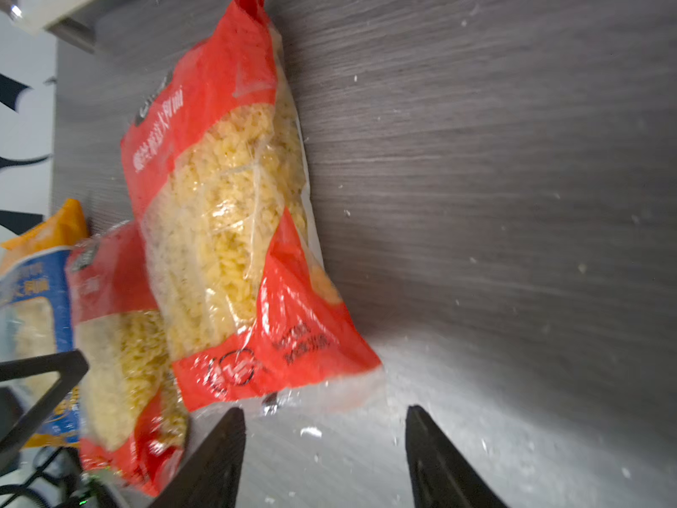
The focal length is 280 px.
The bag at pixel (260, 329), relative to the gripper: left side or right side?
left
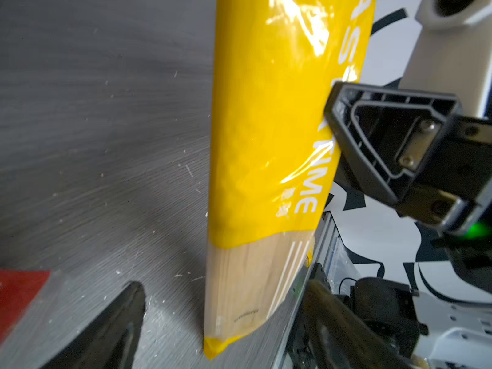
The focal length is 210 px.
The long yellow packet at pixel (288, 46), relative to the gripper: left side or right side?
right
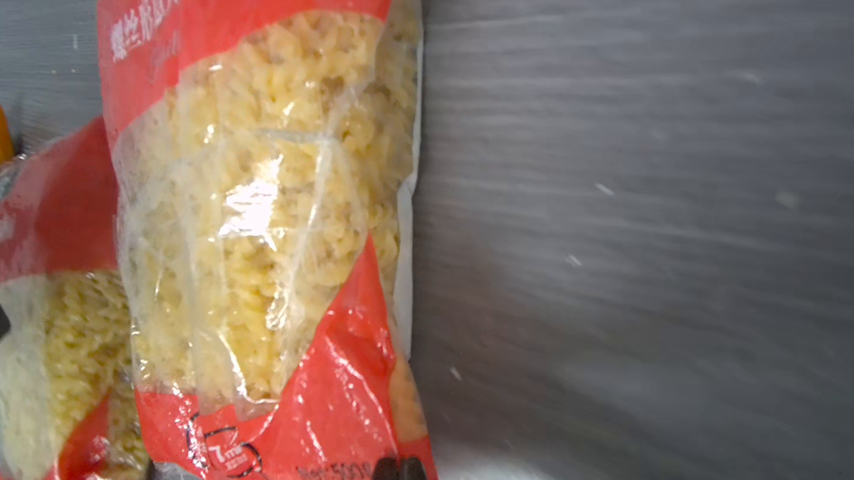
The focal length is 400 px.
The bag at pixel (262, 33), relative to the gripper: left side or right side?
left
